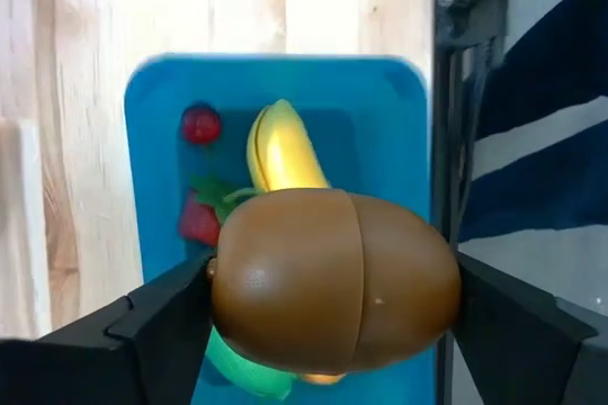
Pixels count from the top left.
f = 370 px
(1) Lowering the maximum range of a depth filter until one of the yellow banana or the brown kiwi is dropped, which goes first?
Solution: The yellow banana
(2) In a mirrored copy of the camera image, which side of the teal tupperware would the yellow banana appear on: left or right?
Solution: Left
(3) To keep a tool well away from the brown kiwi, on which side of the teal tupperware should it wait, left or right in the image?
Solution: Left
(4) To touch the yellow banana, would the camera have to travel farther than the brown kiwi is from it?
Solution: Yes
